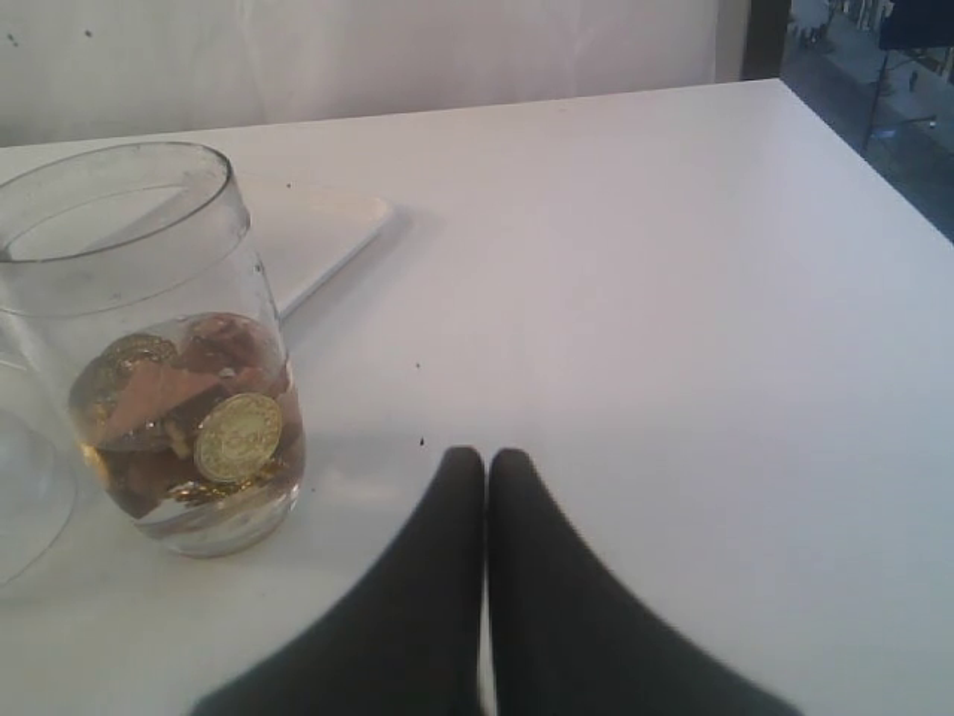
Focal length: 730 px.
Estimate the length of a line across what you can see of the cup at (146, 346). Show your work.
Actual size ≈ 15.9 cm
Edge pixels: (91, 153), (207, 555)
Size in pixels = √((207 - 91)² + (555 - 153)²) = 418 px
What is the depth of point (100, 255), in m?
0.207
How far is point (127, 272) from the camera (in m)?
0.213
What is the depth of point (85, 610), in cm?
29.0
